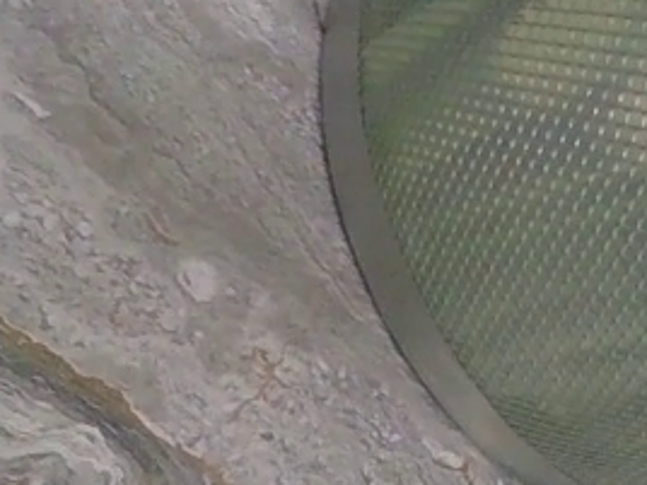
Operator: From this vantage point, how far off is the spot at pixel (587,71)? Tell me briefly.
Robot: The camera is separated from the spot at pixel (587,71) by 19.2 cm.
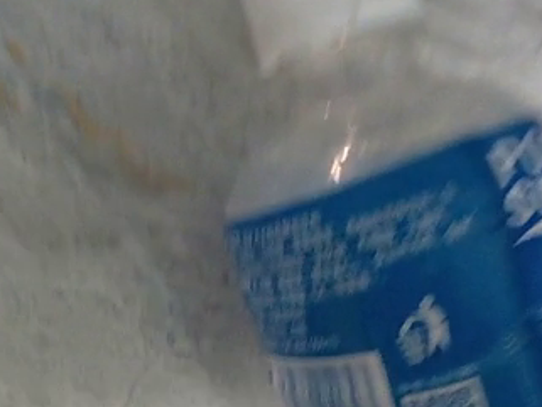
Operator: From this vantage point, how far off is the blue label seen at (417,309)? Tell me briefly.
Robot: The camera is separated from the blue label seen at (417,309) by 9.5 cm.
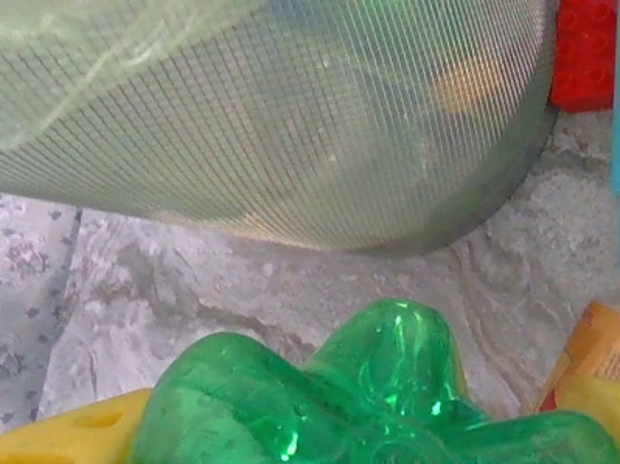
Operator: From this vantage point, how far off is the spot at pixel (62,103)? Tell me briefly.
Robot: The camera is separated from the spot at pixel (62,103) by 15.8 cm.
